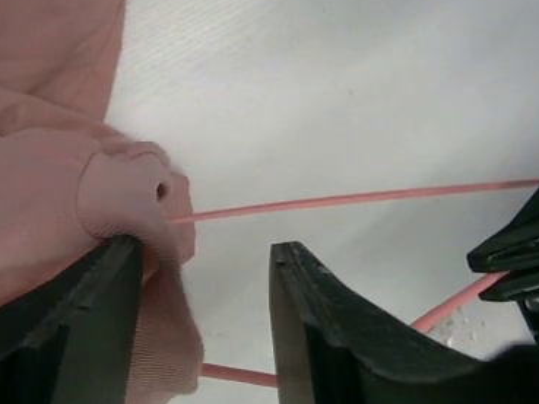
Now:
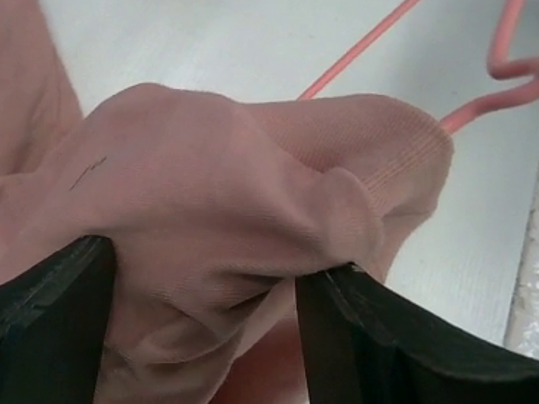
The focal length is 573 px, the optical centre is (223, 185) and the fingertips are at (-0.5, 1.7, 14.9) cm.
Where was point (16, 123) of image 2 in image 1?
[57, 51]
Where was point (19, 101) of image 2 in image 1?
[69, 34]
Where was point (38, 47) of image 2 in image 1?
out of view
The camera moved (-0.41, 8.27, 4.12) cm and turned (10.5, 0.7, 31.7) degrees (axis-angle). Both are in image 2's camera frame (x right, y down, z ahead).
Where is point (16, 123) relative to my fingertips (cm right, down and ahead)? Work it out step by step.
Match in image 1: (57, 51)
Lens distortion: small
Corrected for the turn = (57, 51) rotated by (-10.5, -0.7, -31.7) degrees = (34, 260)
Disparity in y = 260 - 123 = 137 px
Pixels from centre = 260 - 185 = 75 px
Depth = (focal length * move down - pixels from centre * move ahead) / disparity = (573 * 8.27 - 75 * 4.12) / 137 = (4738.71 - 309) / 137 = 4429.71 / 137 = 32.3 cm
Right of the camera = (x - centre x) * depth / focal length = (16 - 223) * 32.3 / 573 = -11.7 cm
Down from the camera = (y - centre y) * depth / focal length = (123 - 185) * 32.3 / 573 = -3.5 cm
Offset = (right, down, depth) - fingertips = (-11.7, -3.5, 32.3) - (-0.5, 1.7, 14.9) = (-11.2, -5.2, 17.4) cm
Would closing now pinch that exact spot? no
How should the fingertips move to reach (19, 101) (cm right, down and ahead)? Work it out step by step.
Match in image 1: (69, 34)
Lens distortion: small
Corrected for the turn = (69, 34) rotated by (-10.5, -0.7, -31.7) degrees = (37, 240)
Disparity in y = 240 - 101 = 139 px
Pixels from centre = 240 - 185 = 55 px
Depth = (focal length * move down - pixels from centre * move ahead) / disparity = (573 * 8.27 - 55 * 4.12) / 139 = (4738.71 - 226.6) / 139 = 4512.11 / 139 = 32.5 cm
Right of the camera = (x - centre x) * depth / focal length = (19 - 223) * 32.5 / 573 = -11.6 cm
Down from the camera = (y - centre y) * depth / focal length = (101 - 185) * 32.5 / 573 = -4.8 cm
Offset = (right, down, depth) - fingertips = (-11.6, -4.8, 32.5) - (-0.5, 1.7, 14.9) = (-11.1, -6.5, 17.6) cm
Would closing now pinch that exact spot? no
